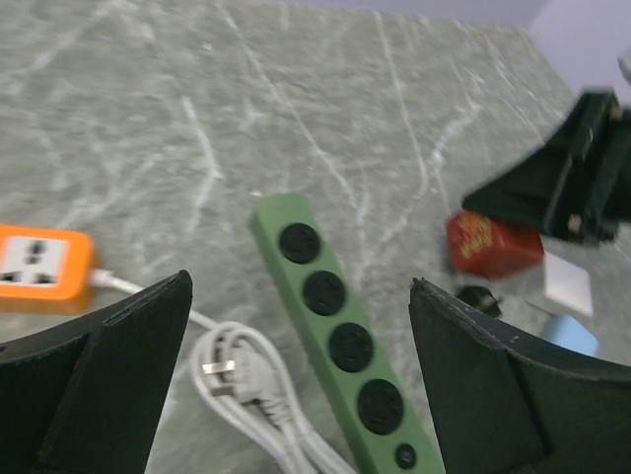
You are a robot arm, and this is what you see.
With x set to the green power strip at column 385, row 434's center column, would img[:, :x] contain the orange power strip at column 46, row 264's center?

yes

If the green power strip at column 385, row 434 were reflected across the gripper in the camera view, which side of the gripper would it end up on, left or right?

left

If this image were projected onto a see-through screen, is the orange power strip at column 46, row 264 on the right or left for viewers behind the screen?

right

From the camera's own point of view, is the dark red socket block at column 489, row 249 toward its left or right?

right

